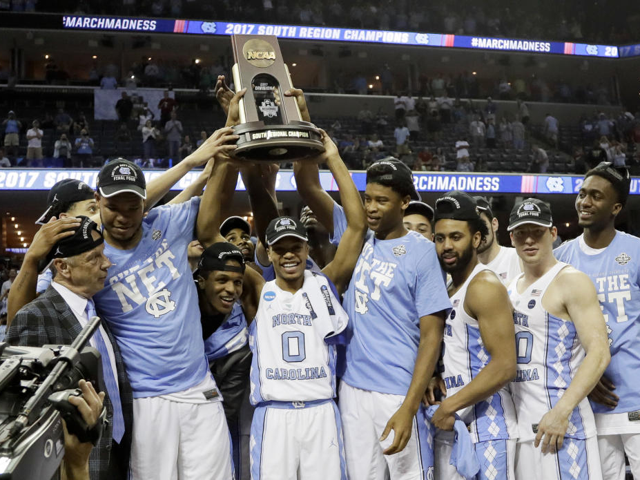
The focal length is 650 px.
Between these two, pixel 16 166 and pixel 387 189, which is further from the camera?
pixel 16 166

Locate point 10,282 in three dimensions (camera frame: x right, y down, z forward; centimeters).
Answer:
(-536, 73, 1122)

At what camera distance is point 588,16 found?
26.9m

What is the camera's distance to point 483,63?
2548 centimetres

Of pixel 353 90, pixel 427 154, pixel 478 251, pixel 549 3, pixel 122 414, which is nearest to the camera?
pixel 122 414

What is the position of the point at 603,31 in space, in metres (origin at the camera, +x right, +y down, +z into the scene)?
(11.58, -8.51, 26.54)

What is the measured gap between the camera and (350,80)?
24.5m

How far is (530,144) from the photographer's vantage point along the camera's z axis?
21581 mm

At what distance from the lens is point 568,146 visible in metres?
21.9

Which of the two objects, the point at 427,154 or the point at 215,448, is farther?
the point at 427,154

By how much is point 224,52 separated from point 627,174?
21541 millimetres

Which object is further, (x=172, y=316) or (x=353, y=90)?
(x=353, y=90)

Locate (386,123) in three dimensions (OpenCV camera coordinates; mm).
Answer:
(2110, -3677, 20463)

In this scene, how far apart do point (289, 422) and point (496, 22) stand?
2483cm

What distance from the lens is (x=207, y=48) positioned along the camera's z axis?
924 inches

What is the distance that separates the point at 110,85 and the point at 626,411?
1856 centimetres

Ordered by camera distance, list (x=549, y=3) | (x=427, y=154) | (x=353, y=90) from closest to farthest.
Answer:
(x=427, y=154)
(x=353, y=90)
(x=549, y=3)

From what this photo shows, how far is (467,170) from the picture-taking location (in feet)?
58.4

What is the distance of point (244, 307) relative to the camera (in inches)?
144

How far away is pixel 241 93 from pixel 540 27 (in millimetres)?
25327

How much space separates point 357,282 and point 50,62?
69.3 ft

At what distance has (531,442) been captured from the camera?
10.4ft

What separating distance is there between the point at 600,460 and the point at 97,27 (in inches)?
800
